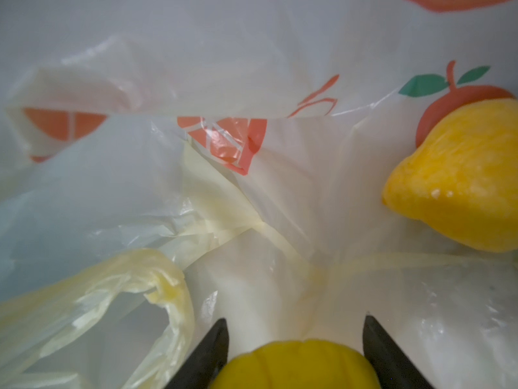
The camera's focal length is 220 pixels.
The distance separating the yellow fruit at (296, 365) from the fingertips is 23 mm.
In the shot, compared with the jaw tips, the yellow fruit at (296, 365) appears lower.
